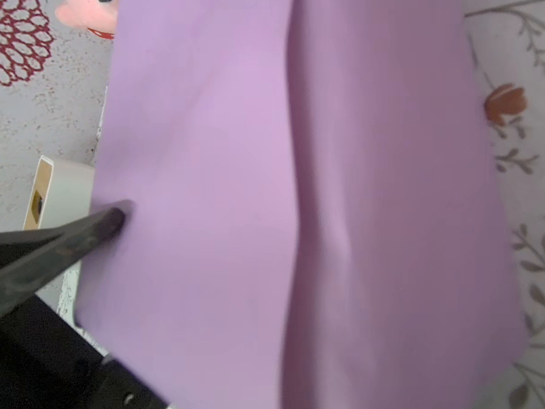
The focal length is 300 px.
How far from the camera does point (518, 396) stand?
7.8cm

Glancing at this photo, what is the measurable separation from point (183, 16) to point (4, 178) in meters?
0.58

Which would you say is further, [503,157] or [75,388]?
[75,388]

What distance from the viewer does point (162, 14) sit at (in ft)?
0.37

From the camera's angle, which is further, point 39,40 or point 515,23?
point 39,40

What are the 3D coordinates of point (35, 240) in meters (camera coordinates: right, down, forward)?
(-0.086, 0.012, 0.120)

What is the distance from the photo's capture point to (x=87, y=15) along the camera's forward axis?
1.066 ft

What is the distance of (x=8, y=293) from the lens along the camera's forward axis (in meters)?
0.09

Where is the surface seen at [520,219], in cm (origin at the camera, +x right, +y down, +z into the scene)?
(7.1, 0.4, 8.1)

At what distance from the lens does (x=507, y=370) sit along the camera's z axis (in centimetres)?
8.0

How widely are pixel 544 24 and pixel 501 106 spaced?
2.5 cm

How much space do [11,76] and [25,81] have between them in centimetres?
1.7

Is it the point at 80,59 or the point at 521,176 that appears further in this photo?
the point at 80,59

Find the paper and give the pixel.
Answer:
(289, 158)

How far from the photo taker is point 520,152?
8.3cm

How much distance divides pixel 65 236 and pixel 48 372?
0.07 m

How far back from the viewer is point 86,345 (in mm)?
155

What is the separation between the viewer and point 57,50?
537 mm
